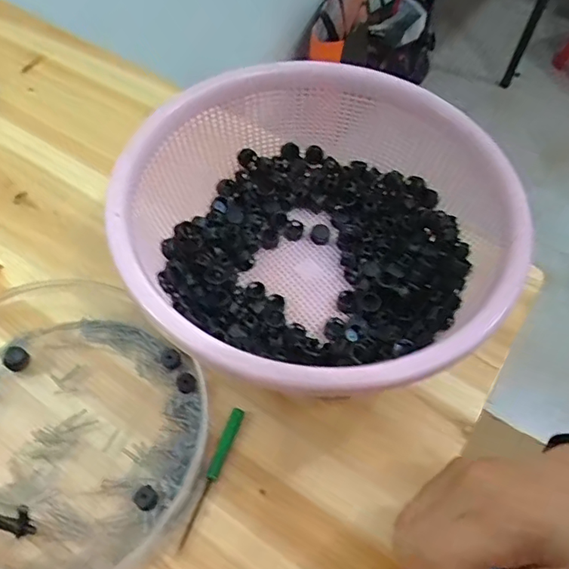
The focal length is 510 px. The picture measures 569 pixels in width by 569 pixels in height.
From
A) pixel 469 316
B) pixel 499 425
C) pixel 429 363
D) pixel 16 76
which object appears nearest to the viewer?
pixel 429 363

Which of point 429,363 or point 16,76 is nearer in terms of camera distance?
point 429,363

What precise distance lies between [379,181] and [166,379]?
24.7cm

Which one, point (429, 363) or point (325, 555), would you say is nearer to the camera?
point (429, 363)

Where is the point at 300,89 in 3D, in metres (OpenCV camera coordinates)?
(0.014, -0.167, 0.438)

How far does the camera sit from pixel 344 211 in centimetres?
44.9

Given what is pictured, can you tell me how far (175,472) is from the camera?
32.9 centimetres

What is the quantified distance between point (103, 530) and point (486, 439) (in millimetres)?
935

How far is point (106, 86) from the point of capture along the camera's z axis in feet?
1.83

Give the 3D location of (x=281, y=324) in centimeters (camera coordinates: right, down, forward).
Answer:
(-0.3, 3.0, 38.4)

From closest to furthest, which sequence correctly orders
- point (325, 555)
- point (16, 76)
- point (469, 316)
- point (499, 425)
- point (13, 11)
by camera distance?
point (325, 555) < point (469, 316) < point (16, 76) < point (13, 11) < point (499, 425)

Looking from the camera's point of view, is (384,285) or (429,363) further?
(384,285)

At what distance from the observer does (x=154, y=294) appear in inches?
11.95

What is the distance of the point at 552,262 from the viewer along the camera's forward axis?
1374mm

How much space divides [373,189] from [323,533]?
0.914ft

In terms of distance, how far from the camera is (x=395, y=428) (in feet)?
1.19

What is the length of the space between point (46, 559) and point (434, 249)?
0.34 meters

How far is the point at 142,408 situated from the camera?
36.4cm

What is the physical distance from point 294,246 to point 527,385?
99.7 centimetres

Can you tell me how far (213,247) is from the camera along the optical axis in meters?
0.42

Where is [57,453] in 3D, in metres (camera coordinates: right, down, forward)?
(-0.153, 0.114, 0.345)

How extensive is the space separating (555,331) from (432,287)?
0.97 meters

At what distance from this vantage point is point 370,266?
42.1 cm
